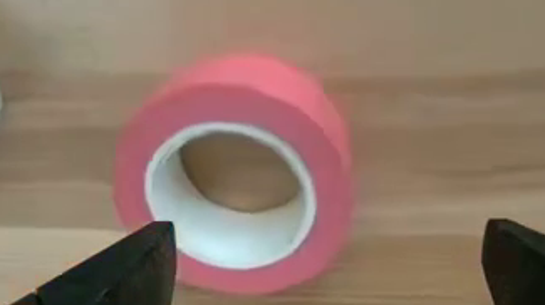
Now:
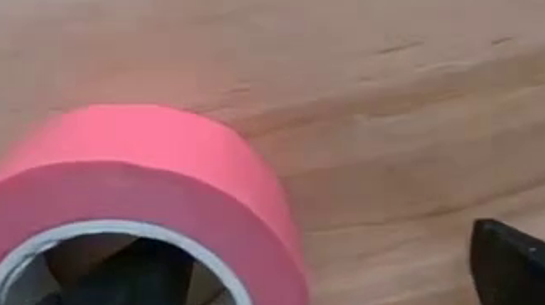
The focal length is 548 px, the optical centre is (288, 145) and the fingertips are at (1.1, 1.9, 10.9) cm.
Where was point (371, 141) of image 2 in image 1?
[416, 113]
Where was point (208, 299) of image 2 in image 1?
[289, 197]
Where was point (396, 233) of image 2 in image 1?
[421, 183]
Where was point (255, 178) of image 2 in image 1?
[334, 119]
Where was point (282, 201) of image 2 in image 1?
[347, 139]
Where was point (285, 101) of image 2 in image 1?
[362, 73]
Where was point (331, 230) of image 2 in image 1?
[374, 170]
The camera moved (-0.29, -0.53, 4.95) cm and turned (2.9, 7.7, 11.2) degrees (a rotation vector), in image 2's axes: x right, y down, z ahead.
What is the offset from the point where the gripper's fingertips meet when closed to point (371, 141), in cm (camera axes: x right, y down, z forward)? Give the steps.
Same point in image 1: (416, 113)
Lens distortion: small
With the camera's turn undone = (416, 113) rotated by (-2.9, -7.7, -11.2) degrees = (335, 124)
Parallax in x = 335 - 371 = -36 px
Pixels from centre = 335 - 288 = 47 px
Depth = (focal length * move right - pixels from centre * move ahead) / parallax = (548 * (-0.29) - 47 * 4.95) / (-36) = (-158.92 - 232.65) / (-36) = -391.57 / (-36) = 10.9 cm
Right of the camera = (x - centre x) * depth / focal length = (371 - 288) * 10.9 / 548 = 1.7 cm
Down from the camera = (y - centre y) * depth / focal length = (141 - 145) * 10.9 / 548 = -0.1 cm
From the fingertips = (right, down, depth) - fingertips = (1.7, -0.1, 10.9) - (1.1, 1.9, 10.9) = (0.6, -2.0, 0.0) cm
Is that point where the fingertips would close? no
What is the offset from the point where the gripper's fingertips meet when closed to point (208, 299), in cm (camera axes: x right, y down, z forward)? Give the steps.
Same point in image 1: (289, 197)
Lens distortion: small
With the camera's turn undone = (289, 197) rotated by (-2.9, -7.7, -11.2) degrees = (228, 232)
Parallax in y = 232 - 299 = -67 px
Pixels from centre = 232 - 145 = 87 px
Depth = (focal length * move down - pixels from centre * move ahead) / parallax = (548 * (-0.53) - 87 * 4.95) / (-67) = (-290.44 - 430.65) / (-67) = -721.09 / (-67) = 10.8 cm
Right of the camera = (x - centre x) * depth / focal length = (208 - 288) * 10.8 / 548 = -1.6 cm
Down from the camera = (y - centre y) * depth / focal length = (299 - 145) * 10.8 / 548 = 3.0 cm
From the fingertips = (right, down, depth) - fingertips = (-1.6, 3.0, 10.8) - (1.1, 1.9, 10.9) = (-2.7, 1.1, -0.1) cm
Is that point where the fingertips would close? maybe
